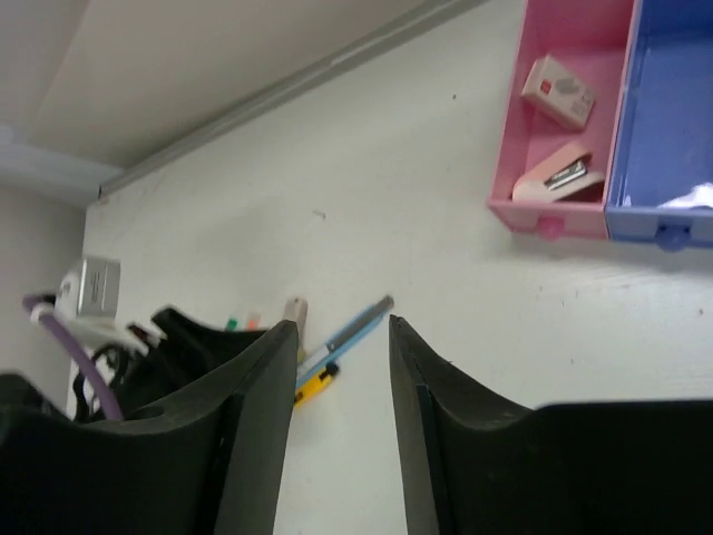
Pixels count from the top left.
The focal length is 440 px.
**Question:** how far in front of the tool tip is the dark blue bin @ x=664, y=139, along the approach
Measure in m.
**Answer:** Still 0.194 metres.

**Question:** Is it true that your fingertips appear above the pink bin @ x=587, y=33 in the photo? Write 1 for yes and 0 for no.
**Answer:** 0.

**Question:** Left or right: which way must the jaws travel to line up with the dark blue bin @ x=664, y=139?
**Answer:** Should be right.

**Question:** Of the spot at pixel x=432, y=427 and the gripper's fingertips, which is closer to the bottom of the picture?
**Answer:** The spot at pixel x=432, y=427 is closer to the bottom edge than the gripper's fingertips.

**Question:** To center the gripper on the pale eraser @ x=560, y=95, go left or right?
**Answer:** Right, as far as I can tell.

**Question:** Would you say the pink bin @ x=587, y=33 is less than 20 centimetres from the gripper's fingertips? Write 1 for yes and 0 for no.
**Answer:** 0

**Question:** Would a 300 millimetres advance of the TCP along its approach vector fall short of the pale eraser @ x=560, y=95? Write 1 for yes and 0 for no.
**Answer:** 0

